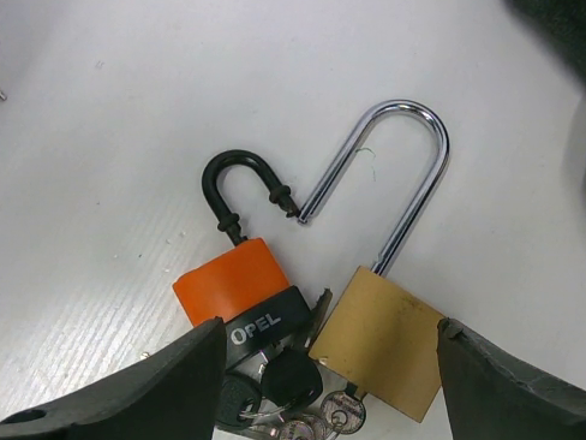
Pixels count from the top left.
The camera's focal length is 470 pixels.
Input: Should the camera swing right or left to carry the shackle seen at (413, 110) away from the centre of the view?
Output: Left
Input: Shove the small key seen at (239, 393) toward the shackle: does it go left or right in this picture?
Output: Right
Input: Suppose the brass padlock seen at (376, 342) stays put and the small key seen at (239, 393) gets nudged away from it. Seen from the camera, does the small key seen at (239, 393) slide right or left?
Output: Left
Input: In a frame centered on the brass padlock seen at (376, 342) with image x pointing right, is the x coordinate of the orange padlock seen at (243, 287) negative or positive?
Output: Negative
